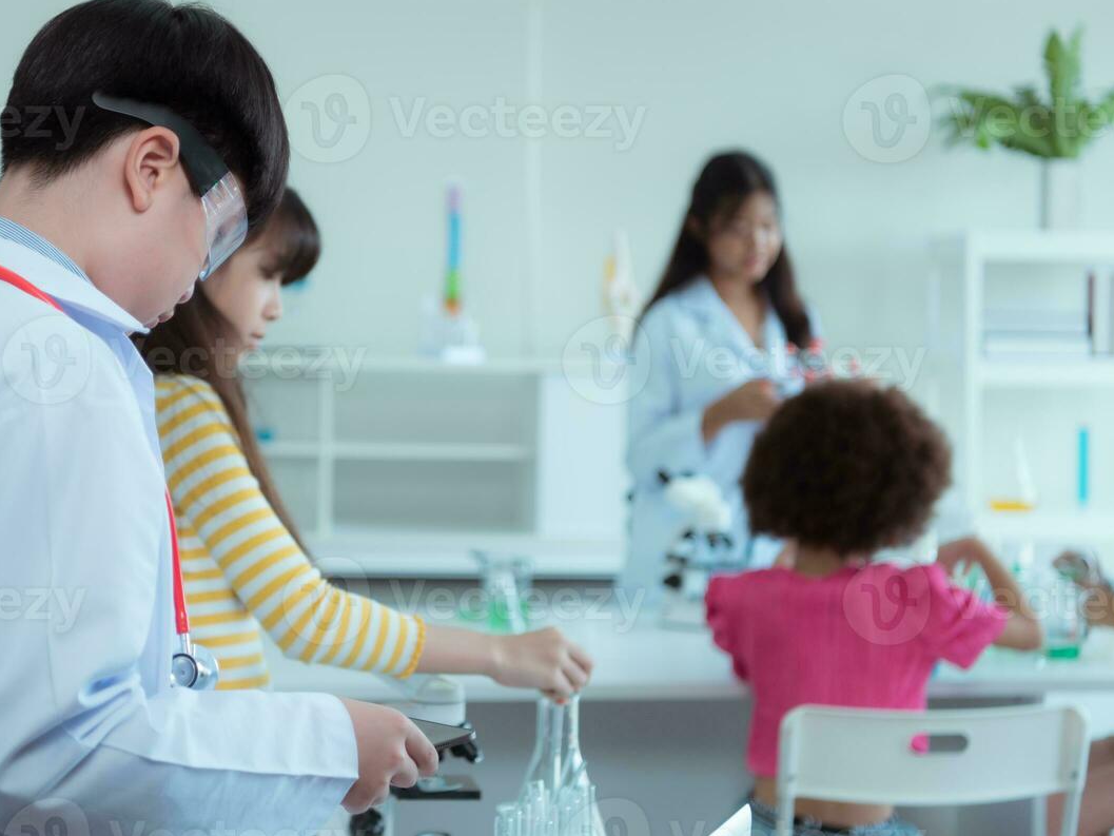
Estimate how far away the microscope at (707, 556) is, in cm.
269.1
